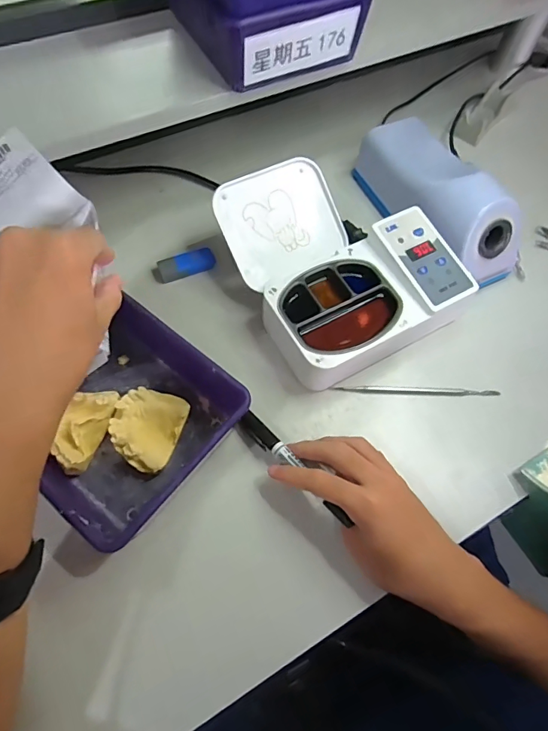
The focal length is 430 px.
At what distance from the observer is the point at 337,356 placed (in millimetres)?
379

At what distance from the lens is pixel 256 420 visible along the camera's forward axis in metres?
0.398

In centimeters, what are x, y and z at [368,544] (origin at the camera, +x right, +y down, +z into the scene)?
(7.1, 13.4, 32.2)

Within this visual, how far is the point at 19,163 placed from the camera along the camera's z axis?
0.888 ft

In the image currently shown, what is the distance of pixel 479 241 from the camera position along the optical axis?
0.437 meters

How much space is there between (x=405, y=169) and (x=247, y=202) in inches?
7.14

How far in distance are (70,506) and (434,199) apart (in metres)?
0.444

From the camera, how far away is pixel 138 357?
0.425m

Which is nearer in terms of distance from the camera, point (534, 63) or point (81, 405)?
point (81, 405)

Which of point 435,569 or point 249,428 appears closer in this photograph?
point 435,569

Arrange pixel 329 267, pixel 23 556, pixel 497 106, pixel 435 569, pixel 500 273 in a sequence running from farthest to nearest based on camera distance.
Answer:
pixel 497 106
pixel 500 273
pixel 329 267
pixel 435 569
pixel 23 556

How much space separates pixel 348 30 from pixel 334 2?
3.2 cm

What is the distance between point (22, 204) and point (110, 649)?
1.054 feet

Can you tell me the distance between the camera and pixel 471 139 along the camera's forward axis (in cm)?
60.6

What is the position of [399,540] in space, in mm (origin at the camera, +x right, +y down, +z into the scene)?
(89, 124, 306)

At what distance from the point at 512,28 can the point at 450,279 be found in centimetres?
51.7

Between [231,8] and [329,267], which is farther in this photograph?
[329,267]

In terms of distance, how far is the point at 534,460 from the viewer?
39.6 cm

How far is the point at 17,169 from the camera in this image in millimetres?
270

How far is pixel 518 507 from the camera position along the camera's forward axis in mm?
413

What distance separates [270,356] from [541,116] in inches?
39.23

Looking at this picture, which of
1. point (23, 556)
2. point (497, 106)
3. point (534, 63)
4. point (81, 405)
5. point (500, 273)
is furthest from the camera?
point (534, 63)

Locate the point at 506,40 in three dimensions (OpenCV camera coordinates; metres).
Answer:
(0.359, -0.502, 0.663)
